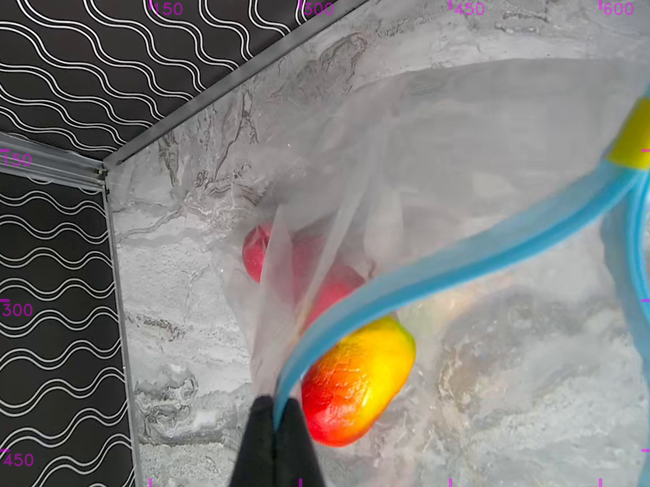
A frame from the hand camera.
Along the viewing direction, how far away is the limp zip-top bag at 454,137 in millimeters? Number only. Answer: 355
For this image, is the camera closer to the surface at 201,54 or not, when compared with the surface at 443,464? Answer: no
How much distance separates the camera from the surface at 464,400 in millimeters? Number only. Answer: 341
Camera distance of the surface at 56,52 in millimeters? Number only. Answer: 377
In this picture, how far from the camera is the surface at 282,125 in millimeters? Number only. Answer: 426
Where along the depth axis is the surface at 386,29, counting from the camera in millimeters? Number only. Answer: 386
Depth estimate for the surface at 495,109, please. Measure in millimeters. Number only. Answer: 344
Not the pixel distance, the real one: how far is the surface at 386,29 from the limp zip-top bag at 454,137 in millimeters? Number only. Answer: 131
